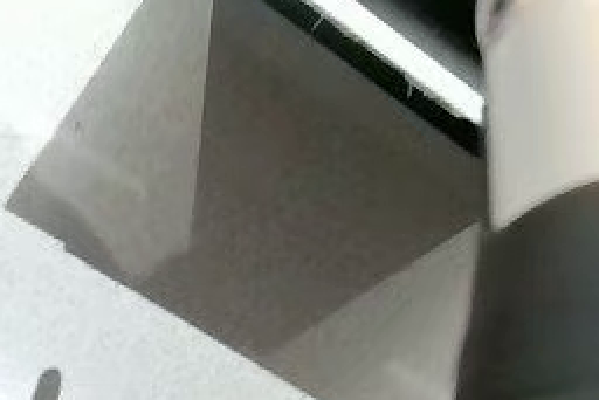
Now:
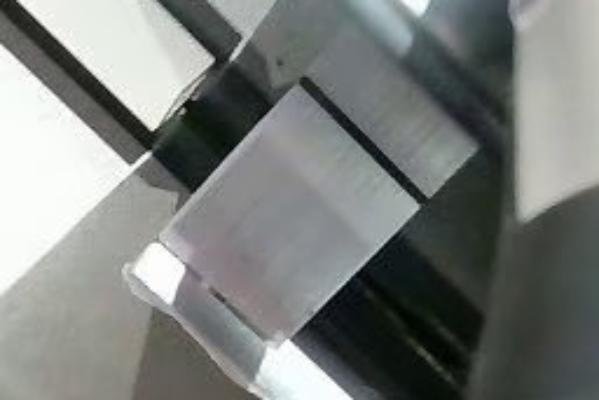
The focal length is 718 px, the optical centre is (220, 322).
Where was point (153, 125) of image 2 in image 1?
out of view
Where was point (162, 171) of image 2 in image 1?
out of view
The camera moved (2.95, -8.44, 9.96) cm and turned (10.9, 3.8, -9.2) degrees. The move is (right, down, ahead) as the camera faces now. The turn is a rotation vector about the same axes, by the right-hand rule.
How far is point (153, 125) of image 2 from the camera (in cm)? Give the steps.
Match in image 1: out of view, so can't triangulate
Depth by eye: about 62.1 cm
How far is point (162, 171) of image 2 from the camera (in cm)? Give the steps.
Match in image 1: out of view, so can't triangulate
Depth by eye: about 65.4 cm
